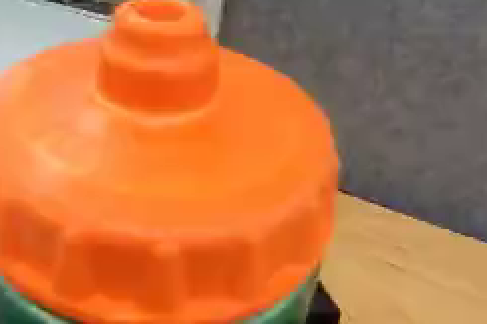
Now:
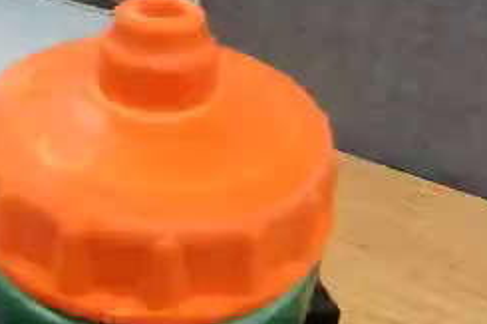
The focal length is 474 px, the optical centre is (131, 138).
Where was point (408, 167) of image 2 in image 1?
out of view
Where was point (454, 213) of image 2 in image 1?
out of view
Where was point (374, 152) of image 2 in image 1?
out of view
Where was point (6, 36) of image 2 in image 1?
out of view
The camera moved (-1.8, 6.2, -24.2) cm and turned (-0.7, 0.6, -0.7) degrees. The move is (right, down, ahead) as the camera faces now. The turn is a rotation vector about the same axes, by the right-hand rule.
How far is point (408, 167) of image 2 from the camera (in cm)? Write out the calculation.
Same point in image 1: out of view, so can't triangulate
Depth by eye ≈ 65.5 cm
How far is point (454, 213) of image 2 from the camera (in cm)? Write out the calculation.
Same point in image 1: out of view, so can't triangulate
Depth by eye ≈ 57.8 cm
